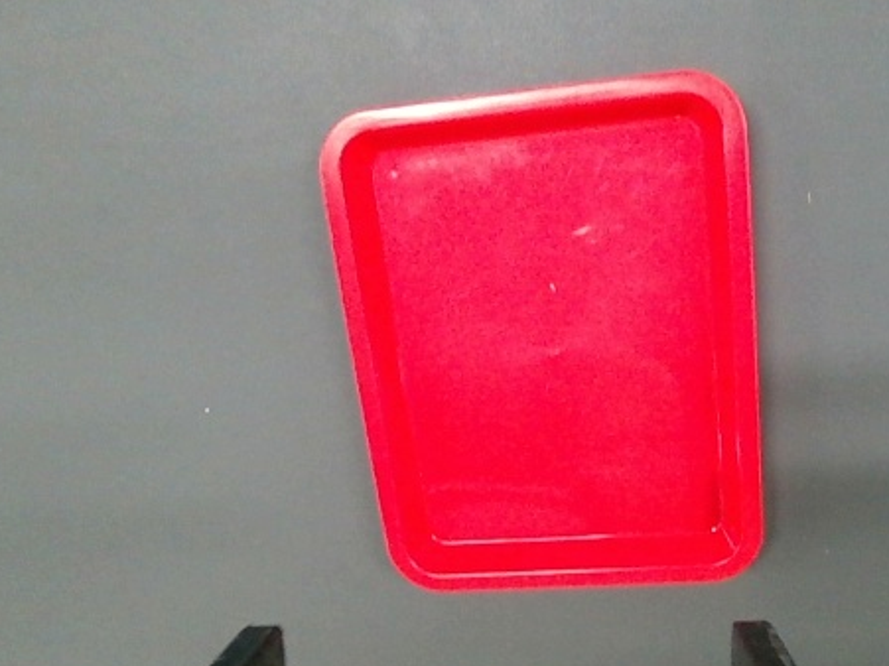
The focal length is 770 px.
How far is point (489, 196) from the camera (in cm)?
50.0
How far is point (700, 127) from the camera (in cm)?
47.0
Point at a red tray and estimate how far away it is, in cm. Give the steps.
Location: (554, 328)
Opposite edges: (526, 93), (586, 586)
Size in pixels = √((586 - 526)² + (586 - 93)²) = 497 px
Real size ≈ 33.0 cm
Distance from the camera = focal length × real size / size in pixels = 770 × 33.0 / 497 = 51.1 cm
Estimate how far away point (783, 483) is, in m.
0.532
